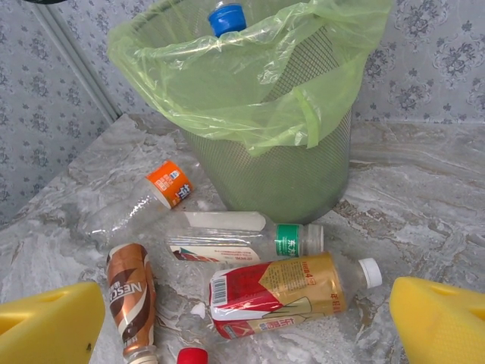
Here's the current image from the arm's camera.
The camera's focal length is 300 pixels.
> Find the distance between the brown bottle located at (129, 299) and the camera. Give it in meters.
0.353
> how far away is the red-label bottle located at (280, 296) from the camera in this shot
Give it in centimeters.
29.8
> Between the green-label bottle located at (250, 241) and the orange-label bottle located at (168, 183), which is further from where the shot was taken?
orange-label bottle
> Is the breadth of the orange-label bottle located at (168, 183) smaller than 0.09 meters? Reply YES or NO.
YES
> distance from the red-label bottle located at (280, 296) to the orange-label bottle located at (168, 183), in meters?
0.266
